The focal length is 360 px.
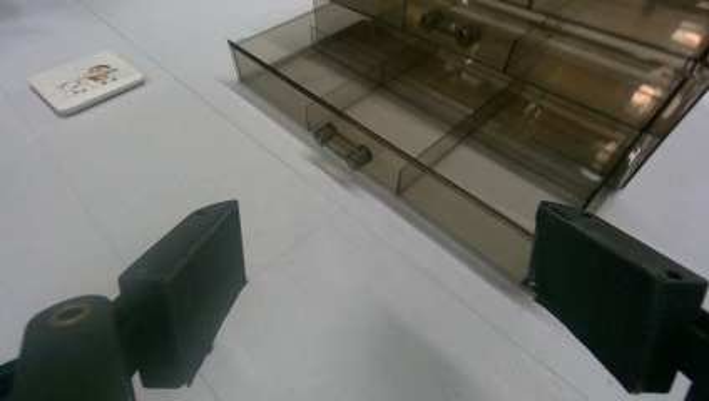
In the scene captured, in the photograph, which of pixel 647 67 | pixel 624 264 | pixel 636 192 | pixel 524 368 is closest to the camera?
pixel 624 264

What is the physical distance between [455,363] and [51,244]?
0.190m

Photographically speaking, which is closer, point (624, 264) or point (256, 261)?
point (624, 264)

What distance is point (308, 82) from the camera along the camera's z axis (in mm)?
253

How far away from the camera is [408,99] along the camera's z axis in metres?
0.243

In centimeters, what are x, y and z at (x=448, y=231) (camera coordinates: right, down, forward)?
(4.6, 1.5, 17.7)

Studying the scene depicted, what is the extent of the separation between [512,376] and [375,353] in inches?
2.06

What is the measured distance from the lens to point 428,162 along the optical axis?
200mm

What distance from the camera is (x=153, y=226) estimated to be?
0.585 ft

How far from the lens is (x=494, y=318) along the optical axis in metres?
0.151

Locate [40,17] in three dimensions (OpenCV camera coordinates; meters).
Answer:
(-0.277, -0.162, 0.321)

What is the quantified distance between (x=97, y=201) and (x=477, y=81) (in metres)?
0.246

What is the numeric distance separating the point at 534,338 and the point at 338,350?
0.259 feet

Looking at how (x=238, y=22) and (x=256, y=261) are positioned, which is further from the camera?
(x=238, y=22)

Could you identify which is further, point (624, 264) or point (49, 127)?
point (49, 127)

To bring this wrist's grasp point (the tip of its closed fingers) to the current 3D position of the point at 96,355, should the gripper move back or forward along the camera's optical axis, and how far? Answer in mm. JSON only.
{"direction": "back", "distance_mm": 61}

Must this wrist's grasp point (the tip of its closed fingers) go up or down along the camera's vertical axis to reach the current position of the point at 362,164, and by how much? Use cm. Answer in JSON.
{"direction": "up", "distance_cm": 2.5}

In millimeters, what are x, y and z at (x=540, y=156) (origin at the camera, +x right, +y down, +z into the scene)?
(108, -25, 210)

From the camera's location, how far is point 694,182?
0.203 m

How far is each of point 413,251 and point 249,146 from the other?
0.115 m

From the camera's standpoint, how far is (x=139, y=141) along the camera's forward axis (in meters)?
0.217

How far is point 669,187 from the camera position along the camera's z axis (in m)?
0.200

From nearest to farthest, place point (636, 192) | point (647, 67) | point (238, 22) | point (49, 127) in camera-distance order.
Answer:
point (647, 67) < point (636, 192) < point (49, 127) < point (238, 22)

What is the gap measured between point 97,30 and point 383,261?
1.056 ft

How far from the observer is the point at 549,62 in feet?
0.603

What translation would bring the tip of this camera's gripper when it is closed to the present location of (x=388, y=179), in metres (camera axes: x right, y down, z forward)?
(0.009, -0.017, 0.075)

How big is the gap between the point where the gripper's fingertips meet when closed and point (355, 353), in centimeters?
6.1
